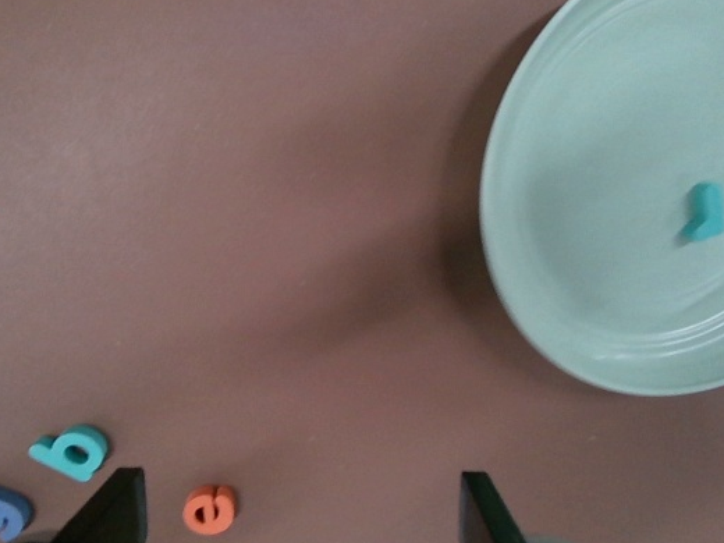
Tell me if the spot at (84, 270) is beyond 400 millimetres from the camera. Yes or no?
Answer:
No
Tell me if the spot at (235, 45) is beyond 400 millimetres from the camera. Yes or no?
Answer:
No
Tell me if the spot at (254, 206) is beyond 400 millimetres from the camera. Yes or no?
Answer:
No
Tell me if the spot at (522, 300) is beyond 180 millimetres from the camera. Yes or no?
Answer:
Yes
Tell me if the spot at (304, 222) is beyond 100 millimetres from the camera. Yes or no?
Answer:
Yes
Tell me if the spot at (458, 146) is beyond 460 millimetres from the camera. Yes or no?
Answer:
No
